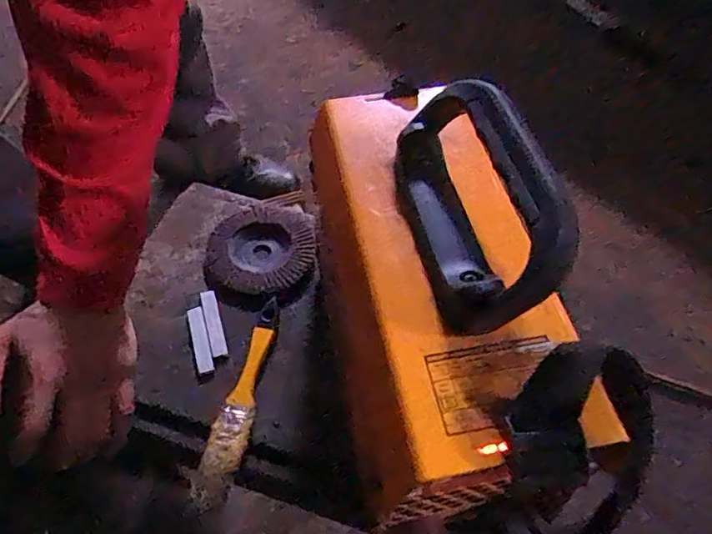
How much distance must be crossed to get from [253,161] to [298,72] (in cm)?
42.0

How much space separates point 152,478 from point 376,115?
1.650 feet

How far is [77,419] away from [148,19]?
274 mm

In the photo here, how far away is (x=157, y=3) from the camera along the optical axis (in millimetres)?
327

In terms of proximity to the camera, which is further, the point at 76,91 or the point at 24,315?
the point at 24,315

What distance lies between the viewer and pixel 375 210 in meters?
0.302

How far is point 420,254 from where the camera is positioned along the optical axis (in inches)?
11.12

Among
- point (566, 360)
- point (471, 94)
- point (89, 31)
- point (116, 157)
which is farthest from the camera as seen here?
point (116, 157)

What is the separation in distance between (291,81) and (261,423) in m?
1.012

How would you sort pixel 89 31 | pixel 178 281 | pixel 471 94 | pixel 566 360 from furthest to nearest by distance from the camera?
pixel 178 281
pixel 89 31
pixel 471 94
pixel 566 360

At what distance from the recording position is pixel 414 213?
0.296 metres

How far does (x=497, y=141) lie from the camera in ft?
0.877

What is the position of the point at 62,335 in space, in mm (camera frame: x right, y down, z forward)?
(-220, 51, 408)

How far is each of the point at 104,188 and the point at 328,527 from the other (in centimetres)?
45.4

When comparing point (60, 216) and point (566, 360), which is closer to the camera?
point (566, 360)

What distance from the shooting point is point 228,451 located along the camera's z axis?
0.386 meters

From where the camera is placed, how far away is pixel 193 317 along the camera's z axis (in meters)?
0.465

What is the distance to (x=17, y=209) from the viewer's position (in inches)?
25.09

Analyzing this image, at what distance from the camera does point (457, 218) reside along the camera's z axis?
289 millimetres

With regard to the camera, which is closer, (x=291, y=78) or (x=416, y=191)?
(x=416, y=191)

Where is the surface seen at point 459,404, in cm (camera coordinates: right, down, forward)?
(4.5, 5.9, 23.4)

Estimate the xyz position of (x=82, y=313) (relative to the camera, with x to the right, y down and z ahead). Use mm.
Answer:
(-214, 36, 427)

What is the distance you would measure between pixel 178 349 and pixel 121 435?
0.079 m
